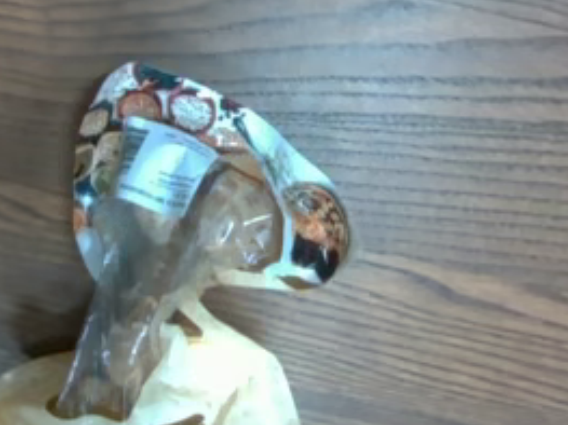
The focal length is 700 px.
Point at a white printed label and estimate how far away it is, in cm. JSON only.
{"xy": [165, 165], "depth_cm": 28.9}
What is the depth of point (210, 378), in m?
0.298
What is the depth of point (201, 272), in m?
0.287
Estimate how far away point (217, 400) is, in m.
0.300
